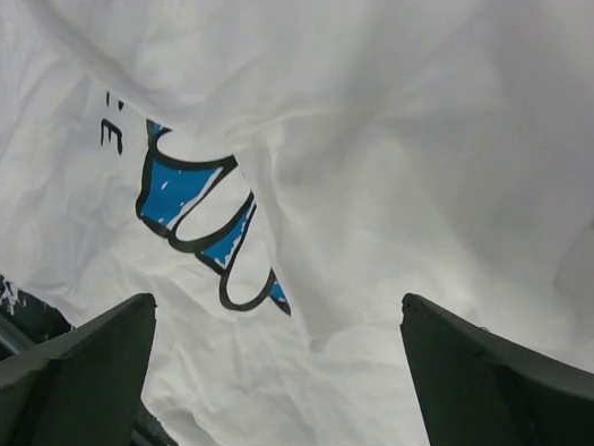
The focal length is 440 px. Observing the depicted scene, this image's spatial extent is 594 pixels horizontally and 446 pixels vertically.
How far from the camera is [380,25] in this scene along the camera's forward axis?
22.0 cm

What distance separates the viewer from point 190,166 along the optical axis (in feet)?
0.967

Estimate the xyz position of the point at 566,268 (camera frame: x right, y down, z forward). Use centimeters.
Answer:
(12.1, 2.1, 20.1)

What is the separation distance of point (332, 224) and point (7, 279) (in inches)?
14.98

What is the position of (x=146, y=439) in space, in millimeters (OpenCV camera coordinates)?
(-136, 195, 383)

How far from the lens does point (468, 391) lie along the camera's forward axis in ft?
0.316

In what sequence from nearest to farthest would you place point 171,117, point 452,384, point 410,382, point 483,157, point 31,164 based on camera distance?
1. point 452,384
2. point 483,157
3. point 410,382
4. point 171,117
5. point 31,164

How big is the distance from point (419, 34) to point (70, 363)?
0.200m

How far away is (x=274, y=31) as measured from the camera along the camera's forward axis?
0.811 ft

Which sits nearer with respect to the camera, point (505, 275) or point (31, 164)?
point (505, 275)

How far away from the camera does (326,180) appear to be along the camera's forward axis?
249 mm

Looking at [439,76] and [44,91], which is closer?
[439,76]

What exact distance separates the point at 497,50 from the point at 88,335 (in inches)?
7.70

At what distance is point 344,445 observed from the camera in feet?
0.900

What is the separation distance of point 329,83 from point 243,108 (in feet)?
0.186

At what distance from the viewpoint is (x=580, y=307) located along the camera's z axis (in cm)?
20.1

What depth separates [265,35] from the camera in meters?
0.250

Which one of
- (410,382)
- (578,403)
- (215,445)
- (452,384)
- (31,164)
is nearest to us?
(578,403)

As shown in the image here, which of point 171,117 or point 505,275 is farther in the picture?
point 171,117

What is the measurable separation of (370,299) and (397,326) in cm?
2.1

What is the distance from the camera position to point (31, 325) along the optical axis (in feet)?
1.456

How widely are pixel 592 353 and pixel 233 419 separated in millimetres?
225

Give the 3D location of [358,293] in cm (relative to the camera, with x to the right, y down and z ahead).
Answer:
(3.5, 4.0, 25.2)
